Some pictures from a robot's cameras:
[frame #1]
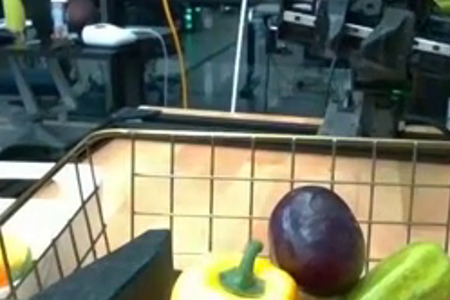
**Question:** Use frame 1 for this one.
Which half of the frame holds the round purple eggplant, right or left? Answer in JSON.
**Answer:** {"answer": "right"}

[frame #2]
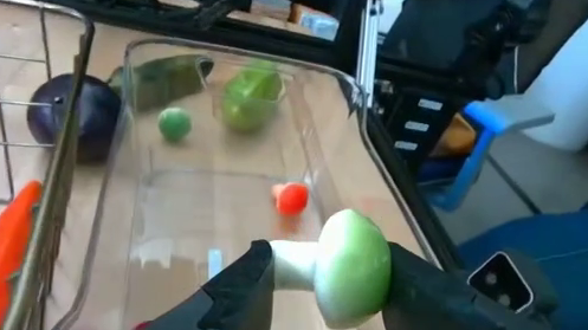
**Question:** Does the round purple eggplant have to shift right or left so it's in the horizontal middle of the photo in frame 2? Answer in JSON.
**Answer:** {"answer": "right"}

